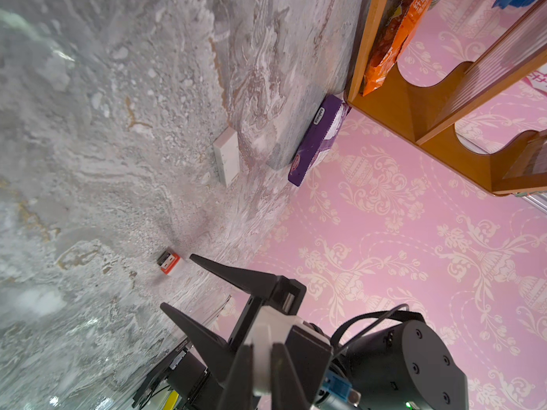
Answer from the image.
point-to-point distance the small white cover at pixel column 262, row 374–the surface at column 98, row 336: 175 millimeters
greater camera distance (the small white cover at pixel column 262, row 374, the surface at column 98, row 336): the surface at column 98, row 336
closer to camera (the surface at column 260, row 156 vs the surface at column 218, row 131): the surface at column 218, row 131
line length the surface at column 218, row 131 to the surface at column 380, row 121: 379 millimeters
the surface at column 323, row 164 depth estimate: 822 millimeters
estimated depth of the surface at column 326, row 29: 240 millimeters
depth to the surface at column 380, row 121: 468 millimeters
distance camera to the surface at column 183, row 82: 121 millimeters
